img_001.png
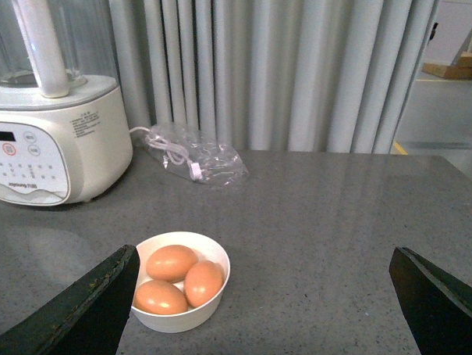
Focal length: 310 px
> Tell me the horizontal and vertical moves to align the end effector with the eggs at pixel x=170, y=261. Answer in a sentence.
The sideways and vertical offset from the gripper's axis to the eggs at pixel x=170, y=261 is 7.9 cm left and 18.1 cm down.
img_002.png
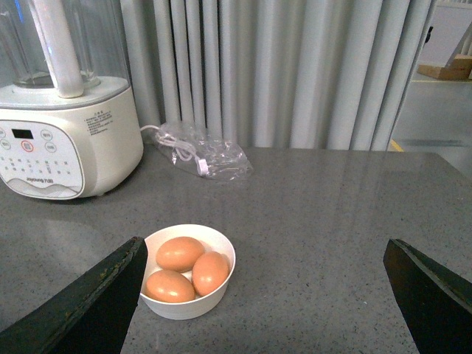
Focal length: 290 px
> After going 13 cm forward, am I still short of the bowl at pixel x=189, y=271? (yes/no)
yes
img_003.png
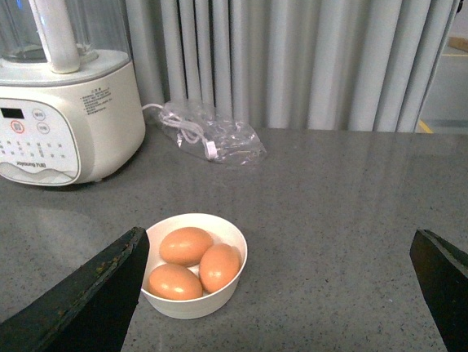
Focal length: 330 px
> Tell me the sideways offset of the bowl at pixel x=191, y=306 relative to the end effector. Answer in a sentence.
The left-right offset of the bowl at pixel x=191, y=306 with respect to the end effector is 5.9 cm left.
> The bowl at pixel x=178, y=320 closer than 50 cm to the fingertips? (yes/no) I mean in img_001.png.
yes
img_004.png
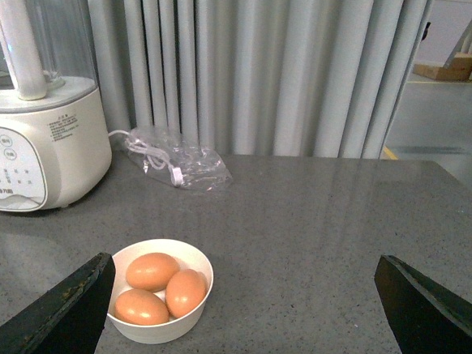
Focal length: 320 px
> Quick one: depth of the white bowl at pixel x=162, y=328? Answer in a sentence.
The camera is separated from the white bowl at pixel x=162, y=328 by 29.0 cm.
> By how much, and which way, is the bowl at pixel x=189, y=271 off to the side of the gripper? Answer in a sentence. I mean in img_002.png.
Centering the tool tip on the bowl at pixel x=189, y=271 calls for a sideways translation of 6.5 cm left.
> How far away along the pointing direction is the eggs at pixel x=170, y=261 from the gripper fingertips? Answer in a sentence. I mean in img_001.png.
Along the tool axis, the eggs at pixel x=170, y=261 sits beyond the tool tip by 18.5 cm.
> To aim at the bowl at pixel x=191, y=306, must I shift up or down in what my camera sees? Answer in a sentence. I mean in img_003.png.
In image space, the end effector points at the bowl at pixel x=191, y=306 after moving down.
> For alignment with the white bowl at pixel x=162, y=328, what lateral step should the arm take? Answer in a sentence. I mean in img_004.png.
With respect to the gripper tips, the lateral displacement of the white bowl at pixel x=162, y=328 is 5.4 cm left.
